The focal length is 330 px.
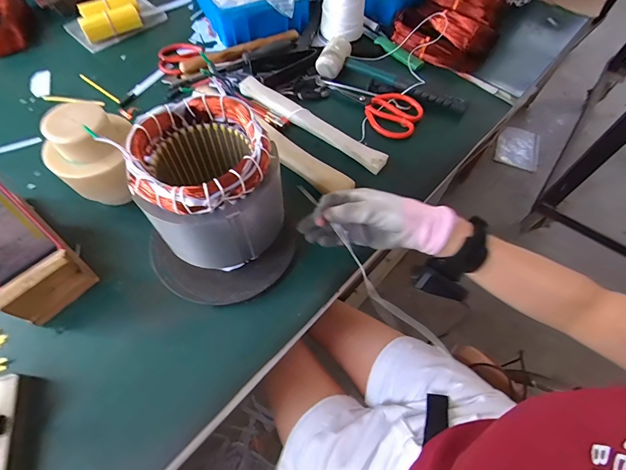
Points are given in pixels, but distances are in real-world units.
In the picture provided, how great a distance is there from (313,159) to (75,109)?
312mm

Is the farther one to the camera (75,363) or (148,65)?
(148,65)

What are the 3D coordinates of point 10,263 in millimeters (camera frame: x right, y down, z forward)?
(-370, 35, 408)

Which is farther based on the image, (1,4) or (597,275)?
(597,275)

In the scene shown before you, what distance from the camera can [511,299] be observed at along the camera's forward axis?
1.282 ft

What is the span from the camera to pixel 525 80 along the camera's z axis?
0.898 meters

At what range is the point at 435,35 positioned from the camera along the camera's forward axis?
0.659 meters

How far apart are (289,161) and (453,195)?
3.965 feet

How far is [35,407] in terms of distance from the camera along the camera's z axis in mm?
360

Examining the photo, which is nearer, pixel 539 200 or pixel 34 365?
pixel 34 365

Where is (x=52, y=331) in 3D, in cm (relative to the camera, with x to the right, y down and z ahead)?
(-31.6, 11.6, 40.4)

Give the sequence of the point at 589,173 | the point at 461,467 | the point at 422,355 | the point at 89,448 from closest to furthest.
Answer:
the point at 461,467 → the point at 89,448 → the point at 422,355 → the point at 589,173

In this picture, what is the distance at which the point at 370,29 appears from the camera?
0.711 m

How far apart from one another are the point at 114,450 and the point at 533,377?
652 mm

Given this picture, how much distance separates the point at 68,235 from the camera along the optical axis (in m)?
0.473

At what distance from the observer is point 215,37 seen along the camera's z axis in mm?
685

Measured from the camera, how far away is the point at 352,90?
619 mm

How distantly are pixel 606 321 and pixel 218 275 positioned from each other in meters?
0.435

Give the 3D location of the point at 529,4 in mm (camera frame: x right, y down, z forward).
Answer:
(504, -537, 778)

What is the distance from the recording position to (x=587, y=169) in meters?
1.025

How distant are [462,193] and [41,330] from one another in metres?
1.523

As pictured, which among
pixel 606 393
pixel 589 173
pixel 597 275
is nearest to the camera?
pixel 606 393

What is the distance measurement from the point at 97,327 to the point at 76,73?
0.501 m
